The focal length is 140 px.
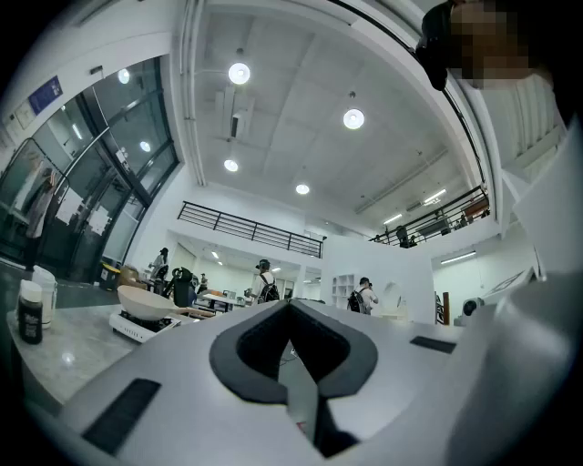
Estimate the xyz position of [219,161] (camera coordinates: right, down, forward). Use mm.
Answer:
(-2826, -2978, 4966)

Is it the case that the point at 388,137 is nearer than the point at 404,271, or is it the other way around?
the point at 404,271

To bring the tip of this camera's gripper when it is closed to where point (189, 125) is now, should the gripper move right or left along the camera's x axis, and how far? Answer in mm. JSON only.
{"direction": "left", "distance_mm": 2752}

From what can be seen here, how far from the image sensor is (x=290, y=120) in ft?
11.916

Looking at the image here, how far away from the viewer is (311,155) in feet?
15.310

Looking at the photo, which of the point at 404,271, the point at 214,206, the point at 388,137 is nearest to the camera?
the point at 404,271

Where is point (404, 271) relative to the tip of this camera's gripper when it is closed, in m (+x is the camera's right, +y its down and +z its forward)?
(2.478, 0.774, 2.284)

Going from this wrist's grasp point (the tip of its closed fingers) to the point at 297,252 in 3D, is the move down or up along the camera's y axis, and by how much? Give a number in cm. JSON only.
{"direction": "down", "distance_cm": 72.3}

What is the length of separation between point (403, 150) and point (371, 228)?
15.222 ft

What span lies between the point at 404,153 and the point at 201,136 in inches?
292.16

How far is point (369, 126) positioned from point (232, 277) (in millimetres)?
8727

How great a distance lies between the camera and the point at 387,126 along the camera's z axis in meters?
3.055

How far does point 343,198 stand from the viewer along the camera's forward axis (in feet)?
20.717

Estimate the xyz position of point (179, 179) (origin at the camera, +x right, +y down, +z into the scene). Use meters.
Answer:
(-3.652, -1.813, 3.753)

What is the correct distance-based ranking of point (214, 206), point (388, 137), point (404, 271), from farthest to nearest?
point (214, 206)
point (388, 137)
point (404, 271)

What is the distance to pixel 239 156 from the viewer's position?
4.870m

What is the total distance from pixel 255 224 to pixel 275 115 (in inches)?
153.73

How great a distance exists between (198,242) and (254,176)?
3652 millimetres

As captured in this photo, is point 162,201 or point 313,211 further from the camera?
point 313,211

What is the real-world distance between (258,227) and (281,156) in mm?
2940

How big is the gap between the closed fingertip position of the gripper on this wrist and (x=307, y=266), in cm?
551.7

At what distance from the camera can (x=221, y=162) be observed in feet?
16.347

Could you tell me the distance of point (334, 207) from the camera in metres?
6.777

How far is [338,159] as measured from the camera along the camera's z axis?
15.109ft

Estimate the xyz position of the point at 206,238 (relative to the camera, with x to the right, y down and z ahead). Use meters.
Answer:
(-2.853, 0.193, 4.370)

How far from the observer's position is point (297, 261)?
5.337 metres
